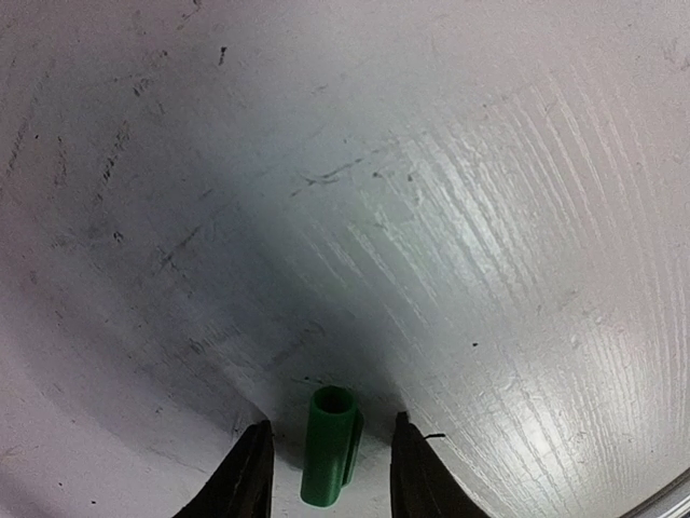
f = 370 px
From the lens, the surface at (41,176) is about 6.6 cm away.
From the lens, the surface at (466,235) is about 7.1 cm away.
From the lens, the surface at (647,300) is about 7.7 cm away.
From the lens, the surface at (478,164) is about 6.6 cm away.
From the lens, the surface at (451,243) is about 7.2 cm away.
From the lens, the surface at (378,160) is about 6.6 cm away.
The z-distance from the camera to the surface at (554,249) is 7.2 cm.
Measured point to point, the surface at (478,164) and the surface at (451,243) are 1.7 cm apart.
